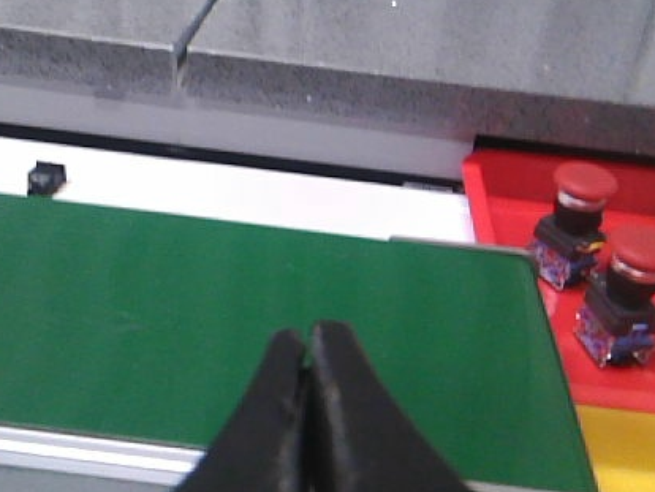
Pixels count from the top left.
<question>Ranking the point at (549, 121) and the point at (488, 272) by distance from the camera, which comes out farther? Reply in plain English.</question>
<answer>The point at (549, 121) is further.</answer>
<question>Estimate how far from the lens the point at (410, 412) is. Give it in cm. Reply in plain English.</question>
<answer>It's roughly 32 cm from the lens.</answer>
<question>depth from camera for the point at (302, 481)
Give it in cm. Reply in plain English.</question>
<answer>Its depth is about 8 cm.</answer>
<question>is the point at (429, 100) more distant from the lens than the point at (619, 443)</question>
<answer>yes</answer>
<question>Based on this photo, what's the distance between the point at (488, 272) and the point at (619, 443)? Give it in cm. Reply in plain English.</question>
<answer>10 cm</answer>
